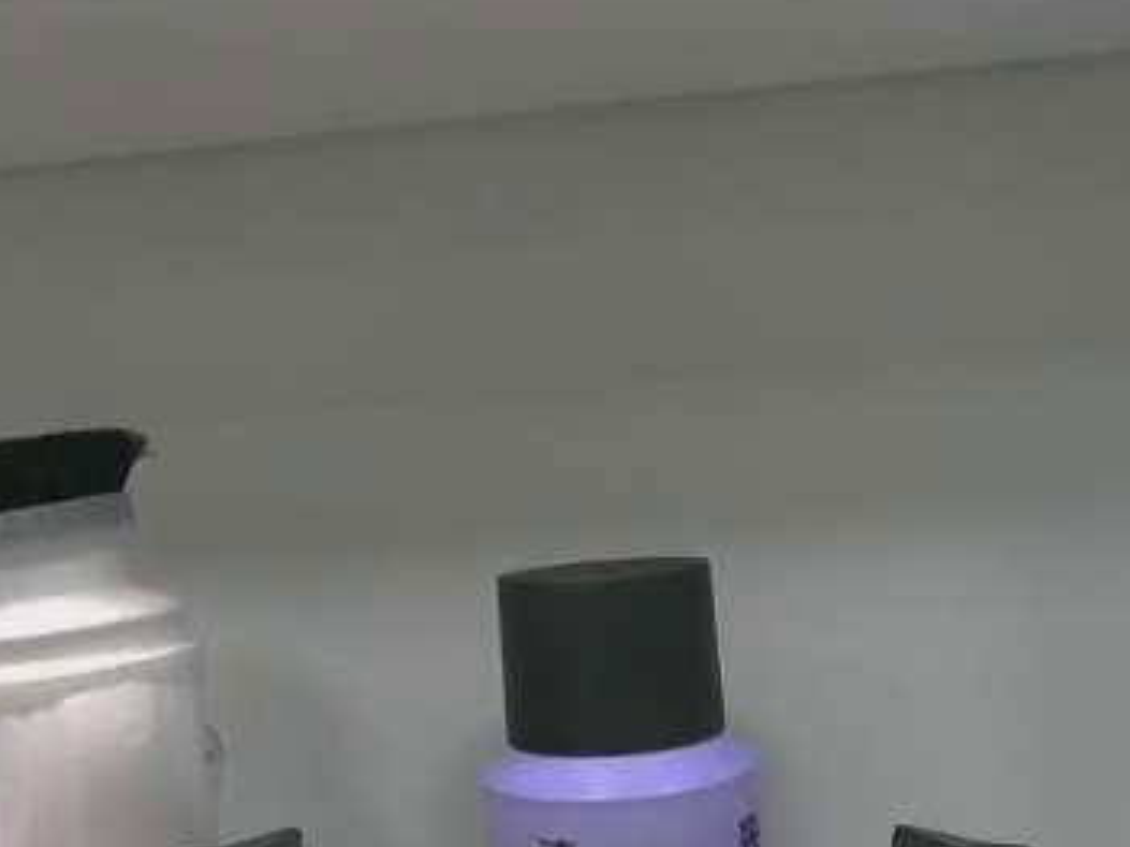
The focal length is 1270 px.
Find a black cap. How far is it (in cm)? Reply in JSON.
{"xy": [610, 658], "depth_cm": 18.1}
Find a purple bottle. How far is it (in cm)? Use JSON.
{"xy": [626, 826], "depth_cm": 17.4}
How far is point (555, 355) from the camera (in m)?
0.242
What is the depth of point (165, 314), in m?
0.249
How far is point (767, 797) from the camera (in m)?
0.241
